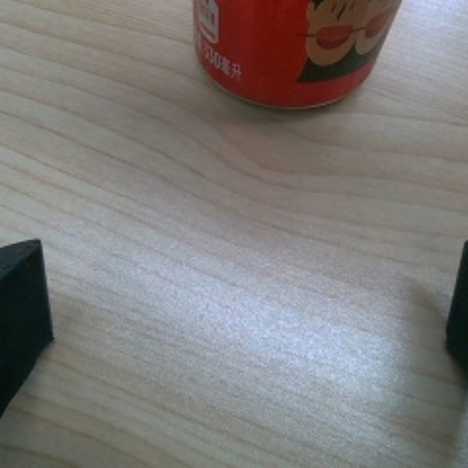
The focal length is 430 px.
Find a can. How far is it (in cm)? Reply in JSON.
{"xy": [289, 49], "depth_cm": 10.6}
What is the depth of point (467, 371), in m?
0.09
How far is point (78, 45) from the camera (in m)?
0.14
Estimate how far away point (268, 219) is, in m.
0.11
